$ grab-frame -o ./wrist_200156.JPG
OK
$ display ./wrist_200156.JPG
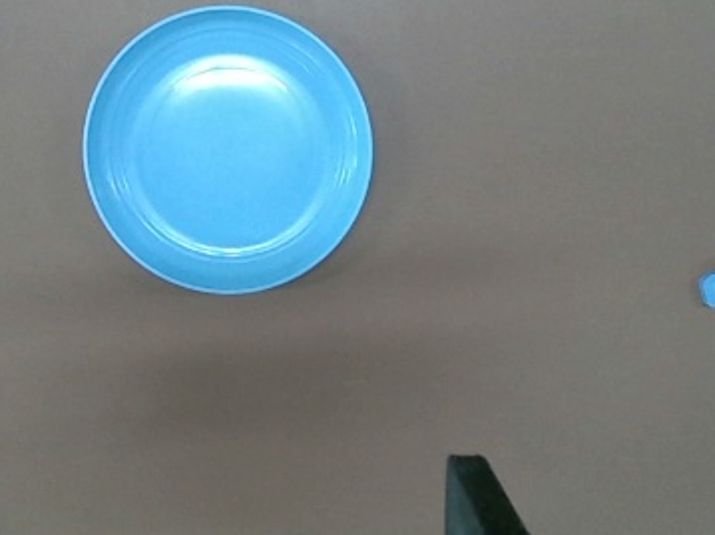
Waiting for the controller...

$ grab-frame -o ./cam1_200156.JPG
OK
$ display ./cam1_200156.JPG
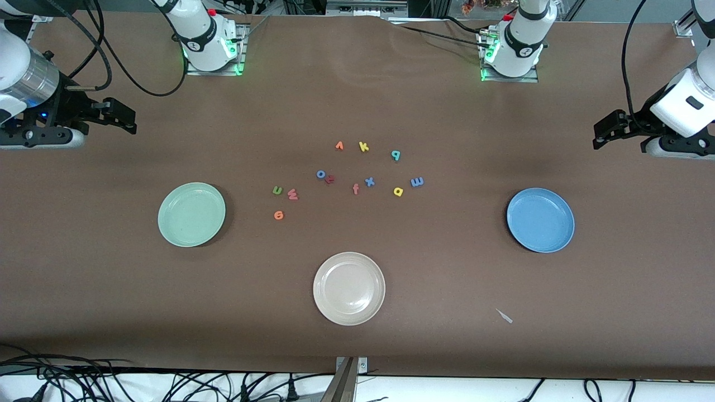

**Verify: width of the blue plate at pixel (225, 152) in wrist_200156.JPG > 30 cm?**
no

